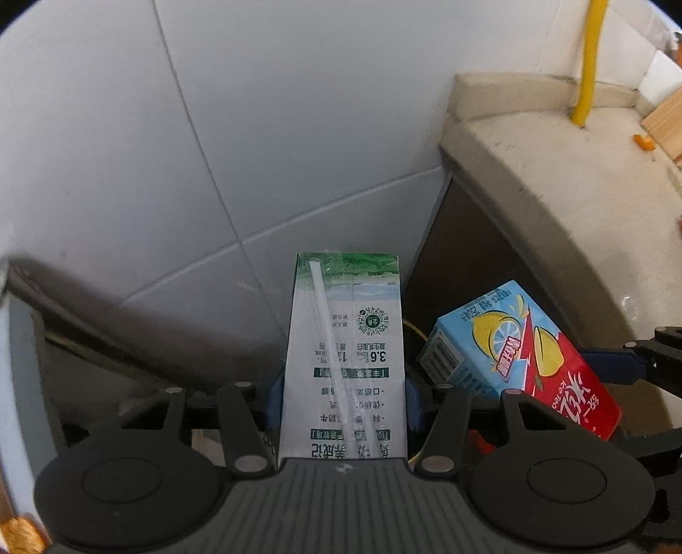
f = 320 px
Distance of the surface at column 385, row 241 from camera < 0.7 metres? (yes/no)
Yes.
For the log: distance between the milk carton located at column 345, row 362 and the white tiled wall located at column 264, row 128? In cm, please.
~13.8 centimetres
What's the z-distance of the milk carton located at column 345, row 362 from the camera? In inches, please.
The milk carton located at column 345, row 362 sits about 5.1 inches away.
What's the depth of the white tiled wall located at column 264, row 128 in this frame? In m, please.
Its depth is about 0.164 metres.
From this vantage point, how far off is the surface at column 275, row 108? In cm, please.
That's 15.5 centimetres.
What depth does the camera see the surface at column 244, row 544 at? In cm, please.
3.6 centimetres.
